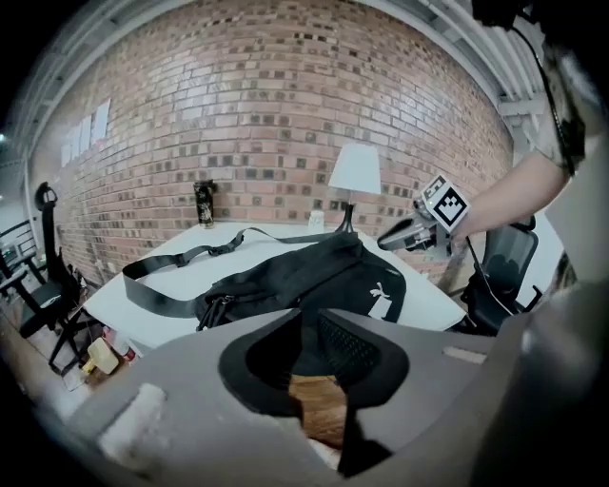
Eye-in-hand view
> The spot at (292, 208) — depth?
26.6 inches
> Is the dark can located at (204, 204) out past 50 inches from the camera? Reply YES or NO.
NO
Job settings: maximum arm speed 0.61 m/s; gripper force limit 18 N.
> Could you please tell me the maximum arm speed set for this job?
The maximum arm speed is set to 0.61 m/s.
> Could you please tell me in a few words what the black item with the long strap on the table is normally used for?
Carrying personal belongings
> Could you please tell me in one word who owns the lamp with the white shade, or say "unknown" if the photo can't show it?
Unknown
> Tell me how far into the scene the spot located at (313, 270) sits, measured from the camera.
9.5 inches
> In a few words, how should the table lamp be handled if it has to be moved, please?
Hold its base, keeping it upright
